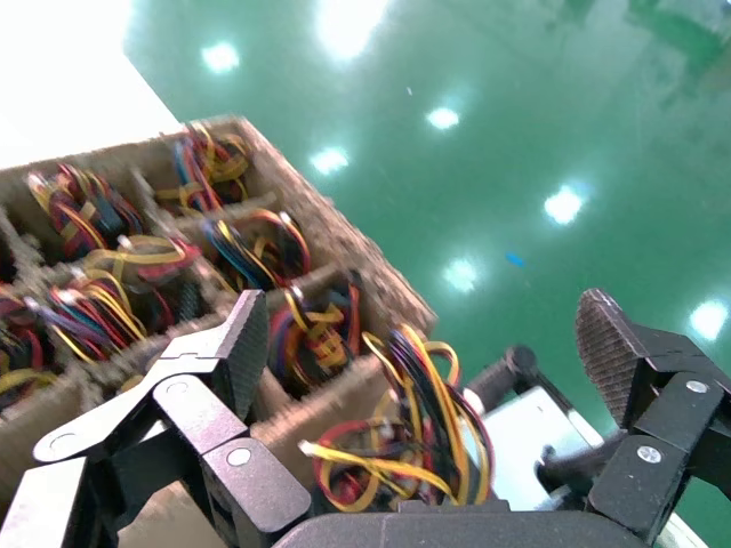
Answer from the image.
Point [256, 451] and point [115, 215]: how much farther off is the second one?
Answer:
273 millimetres
I wonder if point [351, 375] is further away from the camera than point [49, 242]. True or false?
Answer:
false
Please verify whether the lens is less than 200 millimetres from point [229, 280]. True or false?
Answer:
false
What's the z-distance of point [137, 283] from the camera?
Answer:
325 millimetres
Estimate the camera's range to point [570, 437].
Answer:
333 millimetres
Let me check the distance from point [570, 437] to point [229, 280].
Answer:
263 millimetres
How far do you reckon point [137, 283] is from point [256, 451]?
Answer:
273 millimetres
